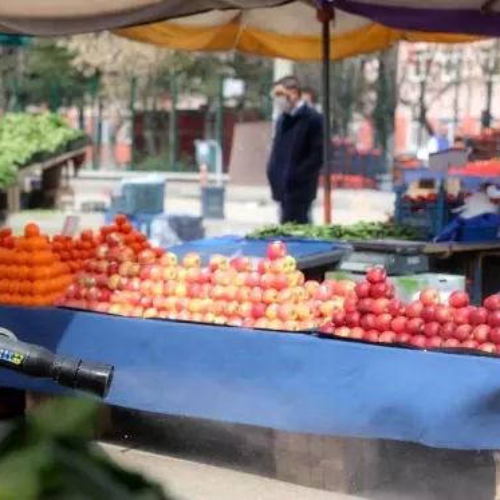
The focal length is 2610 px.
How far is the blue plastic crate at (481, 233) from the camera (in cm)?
1914.1
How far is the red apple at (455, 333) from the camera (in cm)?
1143.0
